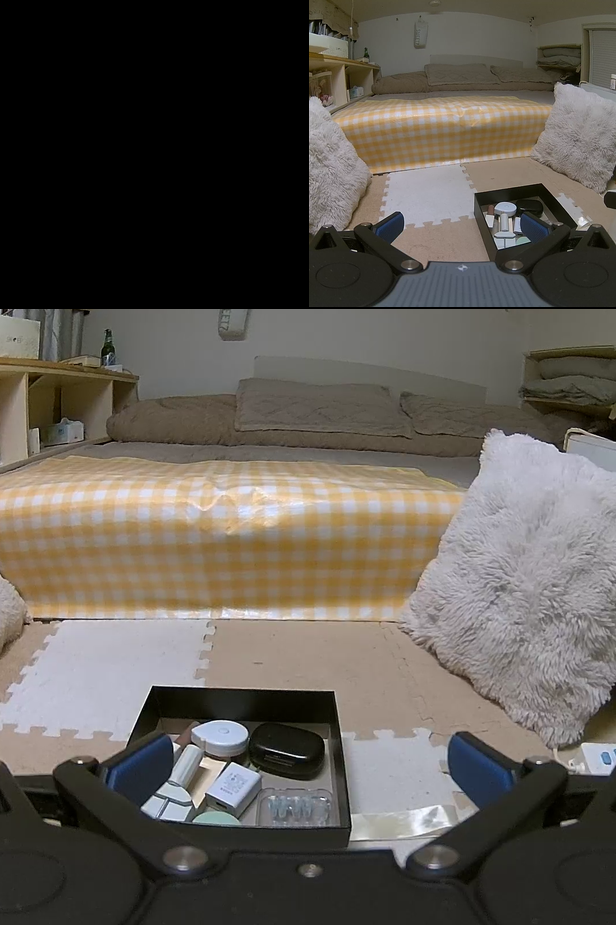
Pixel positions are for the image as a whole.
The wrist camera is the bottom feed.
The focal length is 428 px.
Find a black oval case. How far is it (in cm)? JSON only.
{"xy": [286, 751], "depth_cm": 41.6}
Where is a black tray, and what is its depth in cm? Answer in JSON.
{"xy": [242, 699], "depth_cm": 44.6}
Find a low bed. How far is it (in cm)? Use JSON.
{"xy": [213, 530], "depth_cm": 61.8}
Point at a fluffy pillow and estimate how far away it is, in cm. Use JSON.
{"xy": [547, 575], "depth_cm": 46.4}
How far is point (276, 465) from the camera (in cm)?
94.1
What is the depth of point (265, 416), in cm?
157.2
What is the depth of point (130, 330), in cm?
155.0
